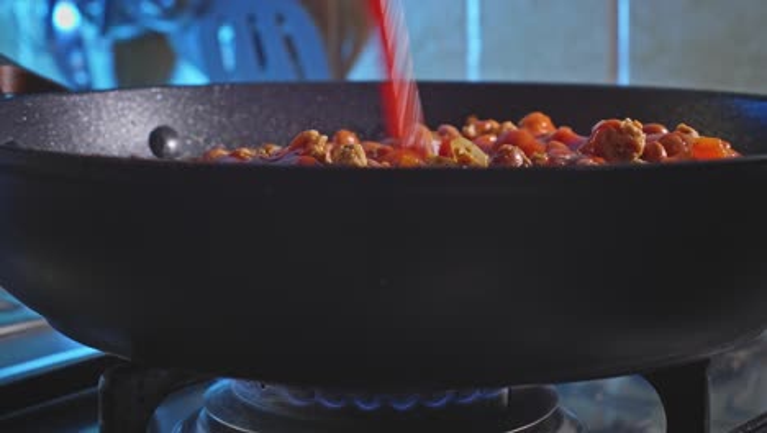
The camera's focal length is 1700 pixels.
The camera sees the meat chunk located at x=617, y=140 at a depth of 57.7 centimetres.
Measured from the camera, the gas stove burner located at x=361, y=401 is 56.4 centimetres away.
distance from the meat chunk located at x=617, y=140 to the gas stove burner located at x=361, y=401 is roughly 12.3 centimetres
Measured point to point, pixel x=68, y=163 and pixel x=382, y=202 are 9.0 centimetres apart.
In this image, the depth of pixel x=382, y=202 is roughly 45.2 centimetres.
